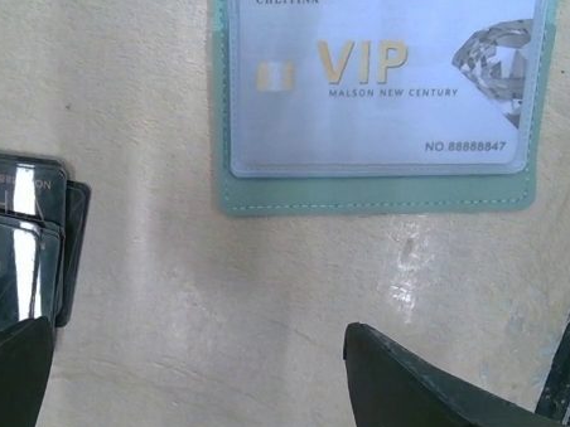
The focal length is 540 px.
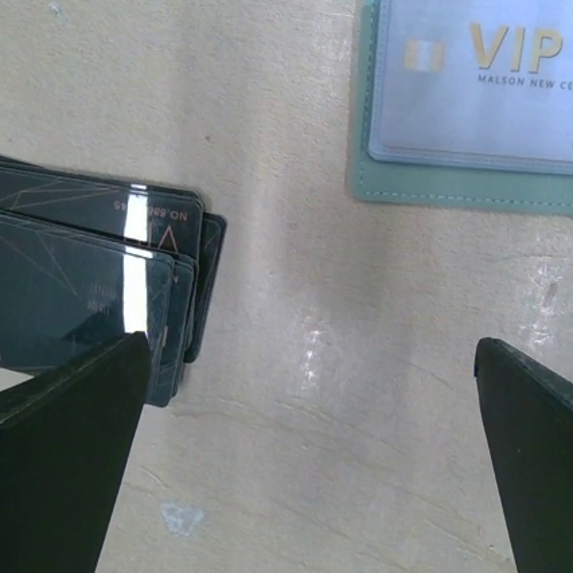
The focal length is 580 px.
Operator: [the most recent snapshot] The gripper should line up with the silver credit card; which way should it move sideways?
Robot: right
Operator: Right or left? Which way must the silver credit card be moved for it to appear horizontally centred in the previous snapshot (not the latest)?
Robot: left
